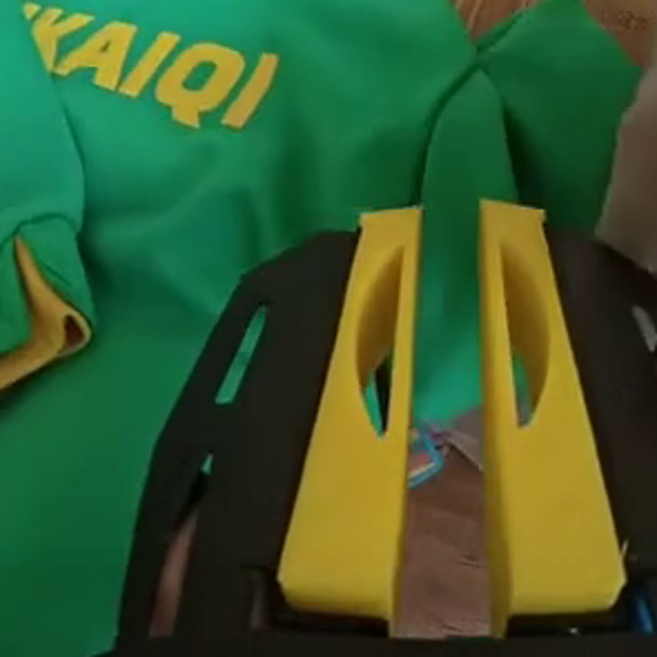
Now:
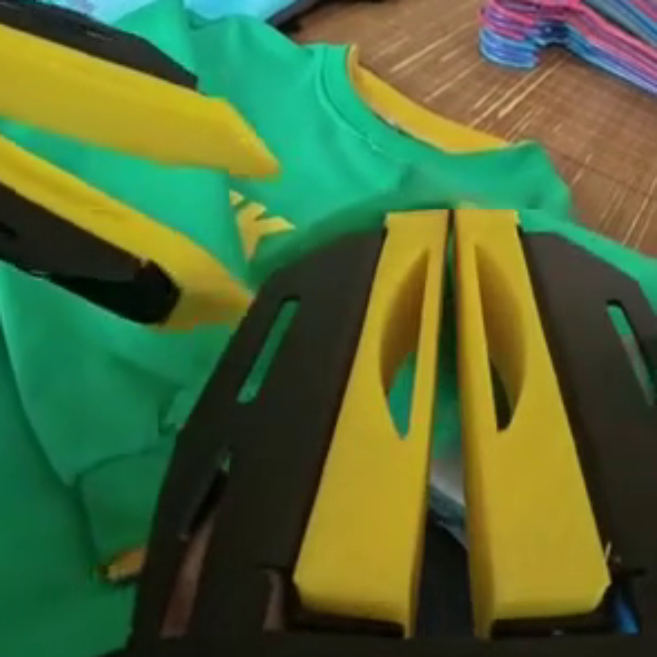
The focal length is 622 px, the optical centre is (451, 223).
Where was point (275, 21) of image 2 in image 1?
out of view
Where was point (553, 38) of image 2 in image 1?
out of view
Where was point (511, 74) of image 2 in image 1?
out of view
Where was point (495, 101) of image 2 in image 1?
out of view
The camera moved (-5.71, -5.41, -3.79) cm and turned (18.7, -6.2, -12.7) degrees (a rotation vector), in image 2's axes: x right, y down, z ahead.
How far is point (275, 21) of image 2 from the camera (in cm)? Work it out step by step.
In image 1: out of view, so can't triangulate
Estimated depth ≈ 65.8 cm
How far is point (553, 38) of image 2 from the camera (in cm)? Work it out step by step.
In image 1: out of view, so can't triangulate
Estimated depth ≈ 73.7 cm
